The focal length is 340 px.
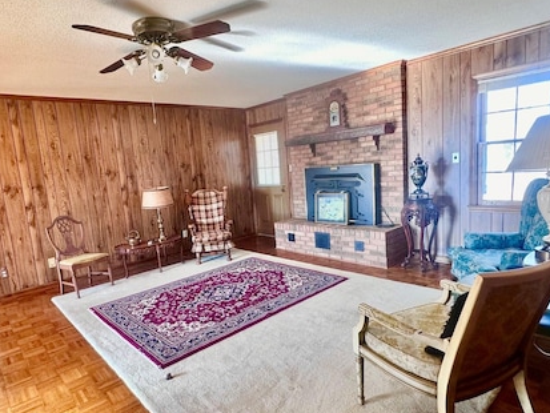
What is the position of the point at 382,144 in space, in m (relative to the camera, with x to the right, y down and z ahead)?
(1.31, -0.76, 4.37)

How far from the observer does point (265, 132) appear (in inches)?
235

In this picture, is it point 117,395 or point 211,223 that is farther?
point 211,223

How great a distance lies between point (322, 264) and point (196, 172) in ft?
8.62

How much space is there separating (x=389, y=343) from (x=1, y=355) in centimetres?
281

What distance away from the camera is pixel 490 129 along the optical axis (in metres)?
3.66

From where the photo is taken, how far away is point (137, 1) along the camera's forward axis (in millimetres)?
2036

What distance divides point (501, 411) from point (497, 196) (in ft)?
8.24

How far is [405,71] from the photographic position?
162 inches

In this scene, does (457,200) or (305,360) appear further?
(457,200)

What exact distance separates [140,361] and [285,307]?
128 centimetres

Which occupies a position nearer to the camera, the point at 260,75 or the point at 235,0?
the point at 235,0

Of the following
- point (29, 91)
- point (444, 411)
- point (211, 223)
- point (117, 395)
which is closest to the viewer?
point (444, 411)

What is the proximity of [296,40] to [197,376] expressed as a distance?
2786 mm

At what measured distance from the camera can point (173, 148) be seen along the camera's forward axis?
5218 mm

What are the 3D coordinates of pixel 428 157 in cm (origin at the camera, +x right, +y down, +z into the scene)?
(173, -55, 408)

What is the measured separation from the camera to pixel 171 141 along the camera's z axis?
519cm

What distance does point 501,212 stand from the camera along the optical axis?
362 cm

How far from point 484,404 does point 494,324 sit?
795 mm

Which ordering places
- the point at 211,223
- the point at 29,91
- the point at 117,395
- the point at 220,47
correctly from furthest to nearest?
the point at 211,223 > the point at 29,91 > the point at 220,47 > the point at 117,395

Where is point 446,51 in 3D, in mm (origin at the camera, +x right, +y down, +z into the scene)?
(1766, -1614, 3760)

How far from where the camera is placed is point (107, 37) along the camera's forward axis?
8.05 feet

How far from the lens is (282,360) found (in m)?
2.19
